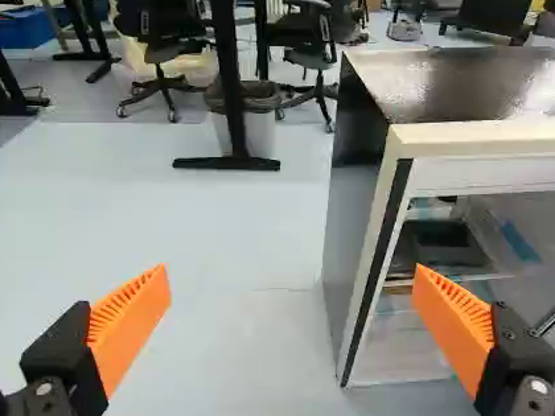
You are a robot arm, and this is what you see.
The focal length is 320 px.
The distance from the camera to the spot at pixel x=78, y=153 exceeds that to the spot at pixel x=354, y=90 by 4.4 ft.
The estimated distance from the spot at pixel x=173, y=97 to the spot at pixel x=319, y=82 is 3.8 ft.
Seen from the camera, the spot at pixel x=311, y=163 lies at a depth of 5.7 ft.
Of the spot at pixel x=130, y=135 and the spot at pixel x=418, y=116, the one farther from the camera is the spot at pixel x=130, y=135.
Seen from the camera, the spot at pixel x=319, y=82 lies at a depth of 6.8 ft.
The distance from the camera to the spot at pixel x=173, y=97 is 8.1 ft.
